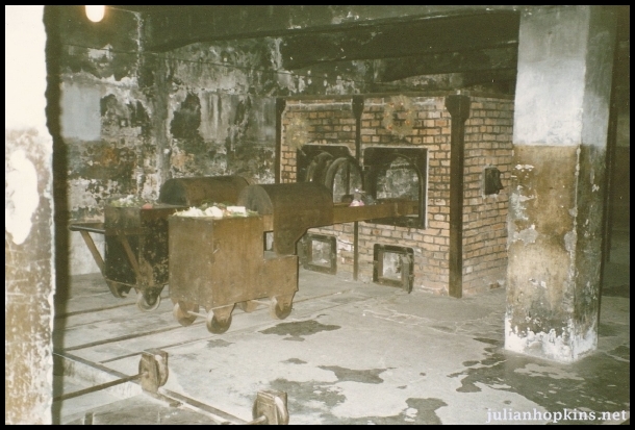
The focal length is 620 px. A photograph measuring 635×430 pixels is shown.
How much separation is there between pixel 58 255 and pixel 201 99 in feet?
9.29

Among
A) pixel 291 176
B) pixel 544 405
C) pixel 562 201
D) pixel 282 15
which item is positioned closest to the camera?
pixel 544 405

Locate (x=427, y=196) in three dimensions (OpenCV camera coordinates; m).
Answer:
(1.29, -0.22, 7.27)

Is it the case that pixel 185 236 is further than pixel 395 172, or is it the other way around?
pixel 395 172

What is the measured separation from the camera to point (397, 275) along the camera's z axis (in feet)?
25.0

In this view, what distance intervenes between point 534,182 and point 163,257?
3.67m

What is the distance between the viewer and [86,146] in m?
7.75

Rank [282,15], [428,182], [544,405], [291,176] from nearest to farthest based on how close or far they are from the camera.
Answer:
[544,405] < [282,15] < [428,182] < [291,176]

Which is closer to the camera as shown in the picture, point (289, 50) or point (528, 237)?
point (528, 237)

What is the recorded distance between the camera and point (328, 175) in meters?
8.28

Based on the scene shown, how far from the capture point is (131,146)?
8156 millimetres

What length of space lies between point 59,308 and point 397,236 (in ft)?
12.7

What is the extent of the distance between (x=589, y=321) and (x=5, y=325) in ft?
14.2

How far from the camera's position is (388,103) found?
748cm

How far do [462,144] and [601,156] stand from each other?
6.87ft

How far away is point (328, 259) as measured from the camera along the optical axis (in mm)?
8484

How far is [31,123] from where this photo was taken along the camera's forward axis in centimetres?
256

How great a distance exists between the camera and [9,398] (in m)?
2.63

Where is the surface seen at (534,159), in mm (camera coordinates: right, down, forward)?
(1742, -443, 4965)

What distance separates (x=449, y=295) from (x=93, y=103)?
4943mm

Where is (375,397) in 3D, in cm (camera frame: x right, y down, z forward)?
(39, 122, 414)

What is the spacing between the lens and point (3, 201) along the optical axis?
257 centimetres
